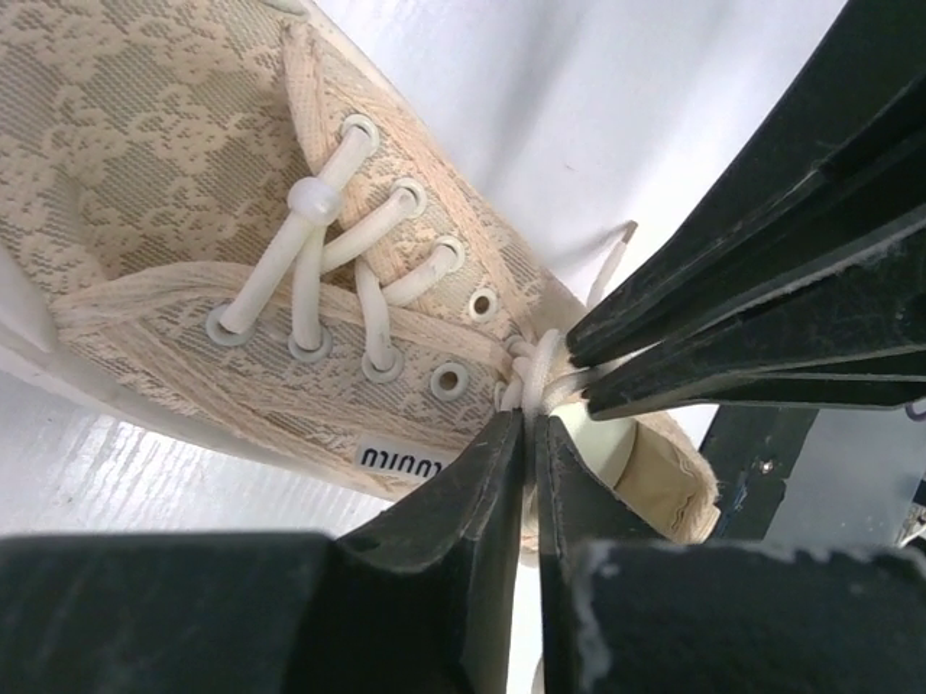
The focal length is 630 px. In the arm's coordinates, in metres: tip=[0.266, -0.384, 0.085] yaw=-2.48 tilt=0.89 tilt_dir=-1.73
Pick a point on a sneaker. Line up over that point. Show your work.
Sneaker: pixel (281, 310)
Where the gripper would land: (382, 348)
Gap right in the picture ≈ -0.047 m
Gap up in the picture ≈ 0.031 m
Picture right, in the arm's axes = (cos(yaw), sin(yaw)) = (cos(-2.48), sin(-2.48)) = (-0.789, -0.614)
Picture up, in the arm's axes = (-sin(yaw), cos(yaw)) = (0.614, -0.789)
Move = gap right * picture right + gap up * picture up = -0.047 * (-0.789, -0.614) + 0.031 * (0.614, -0.789) = (0.056, 0.004) m
Goal = tip + move = (0.266, -0.384) + (0.056, 0.004) = (0.322, -0.380) m
Distance to move = sqrt(0.056^2 + 0.004^2) = 0.056 m
Already lined up (within 0.02 m)? 0.056 >= 0.02, so no
